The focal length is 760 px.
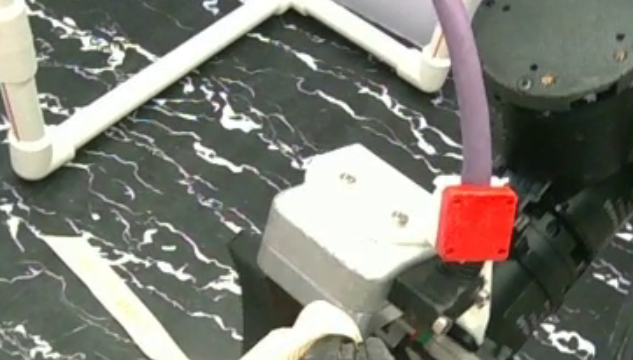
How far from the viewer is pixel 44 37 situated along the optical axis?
0.782 metres

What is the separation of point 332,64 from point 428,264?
2.175 ft

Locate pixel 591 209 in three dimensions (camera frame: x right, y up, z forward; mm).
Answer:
(102, -11, 275)

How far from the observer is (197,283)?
2.076 ft

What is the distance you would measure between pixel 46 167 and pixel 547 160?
506 mm

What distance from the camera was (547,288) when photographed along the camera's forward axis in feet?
0.891

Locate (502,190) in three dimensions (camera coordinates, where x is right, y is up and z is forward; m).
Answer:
(0.047, -0.003, 0.189)

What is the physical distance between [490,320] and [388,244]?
8.2 centimetres

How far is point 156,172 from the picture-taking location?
0.701 metres

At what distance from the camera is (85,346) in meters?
0.579

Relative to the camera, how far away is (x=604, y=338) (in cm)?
67.4

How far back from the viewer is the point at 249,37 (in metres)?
0.842

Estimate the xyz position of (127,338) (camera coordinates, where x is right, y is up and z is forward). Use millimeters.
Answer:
(-146, -123, 591)

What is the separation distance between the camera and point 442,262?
0.639ft

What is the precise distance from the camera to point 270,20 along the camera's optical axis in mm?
869

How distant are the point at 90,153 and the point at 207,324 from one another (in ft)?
0.658

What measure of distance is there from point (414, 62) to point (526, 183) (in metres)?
0.573
